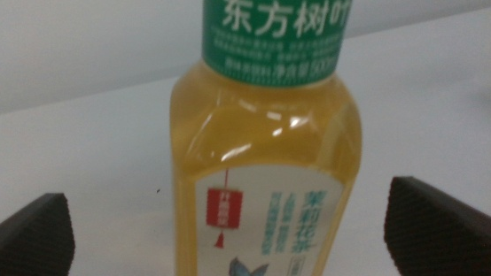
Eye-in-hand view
The bottle sits on which side of the fingers, left or right?
(A) right
(B) left

A

